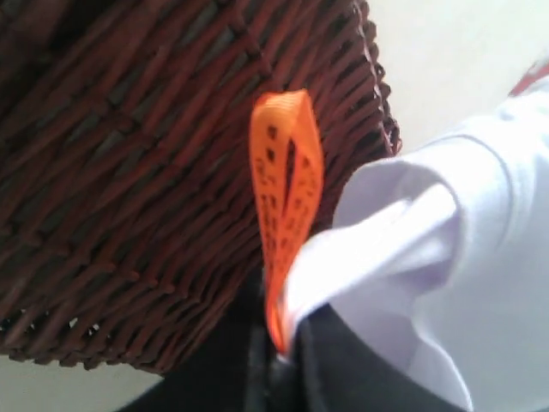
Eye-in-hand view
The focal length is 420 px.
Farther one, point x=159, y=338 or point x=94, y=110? Point x=159, y=338.
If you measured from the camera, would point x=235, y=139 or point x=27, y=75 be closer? Point x=27, y=75.
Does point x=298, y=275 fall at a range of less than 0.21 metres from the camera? Yes.
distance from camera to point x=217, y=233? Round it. 0.21 metres.
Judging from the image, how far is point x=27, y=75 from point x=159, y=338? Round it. 0.17 metres.
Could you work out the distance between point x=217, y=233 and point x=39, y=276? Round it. 0.08 metres.
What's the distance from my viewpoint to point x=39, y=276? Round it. 0.15 metres.
